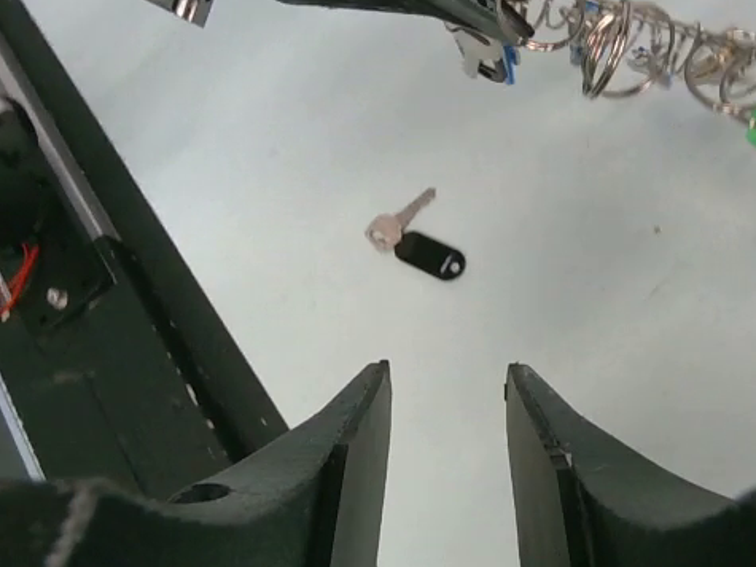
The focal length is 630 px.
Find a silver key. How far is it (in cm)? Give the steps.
Position in the image: (384, 233)
Edges: (373, 244), (429, 188)
Apparent span = √((429 − 373)² + (244 − 188)²) = 79 px
True span ≈ 5.2 cm
Distance = focal length × true span ÷ apparent span = 630 × 5.2 ÷ 79 = 41.5 cm
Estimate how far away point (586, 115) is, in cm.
39.1
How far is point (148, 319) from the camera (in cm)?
43.0
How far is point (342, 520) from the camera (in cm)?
8.3
